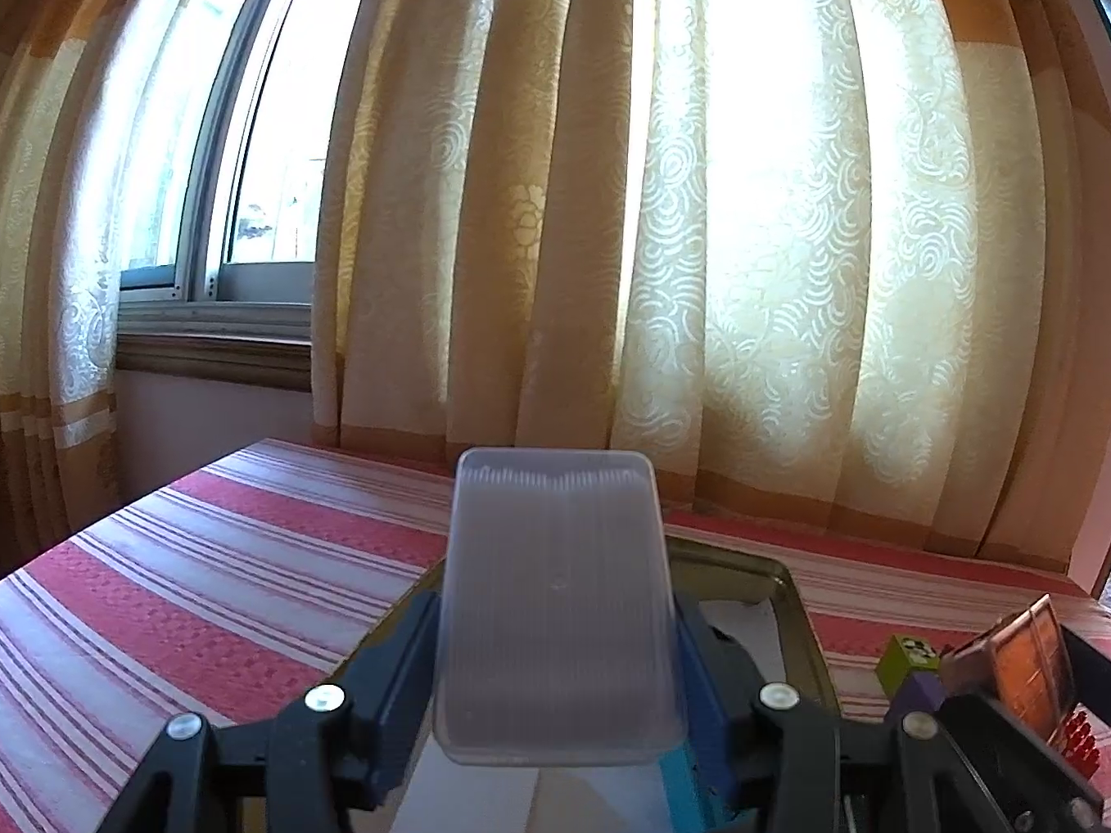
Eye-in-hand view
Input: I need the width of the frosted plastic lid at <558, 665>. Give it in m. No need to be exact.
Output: 0.05 m
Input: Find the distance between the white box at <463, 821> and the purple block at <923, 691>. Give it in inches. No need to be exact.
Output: 9 in
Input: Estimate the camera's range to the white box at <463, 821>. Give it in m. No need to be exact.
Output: 0.13 m
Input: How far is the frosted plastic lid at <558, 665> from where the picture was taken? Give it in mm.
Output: 97 mm
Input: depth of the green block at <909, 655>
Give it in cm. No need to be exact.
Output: 24 cm
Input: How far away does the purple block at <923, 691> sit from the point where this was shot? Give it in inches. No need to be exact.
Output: 8 in
